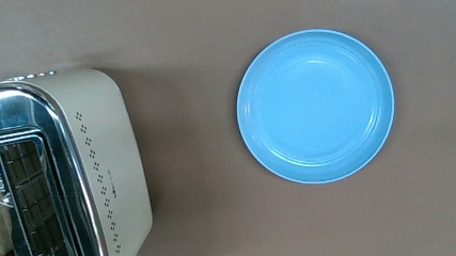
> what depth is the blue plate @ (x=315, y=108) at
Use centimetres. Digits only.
54.3
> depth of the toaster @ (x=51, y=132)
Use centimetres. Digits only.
37.5
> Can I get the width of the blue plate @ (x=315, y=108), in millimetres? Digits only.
199
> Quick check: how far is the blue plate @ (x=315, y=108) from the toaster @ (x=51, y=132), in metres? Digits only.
0.316
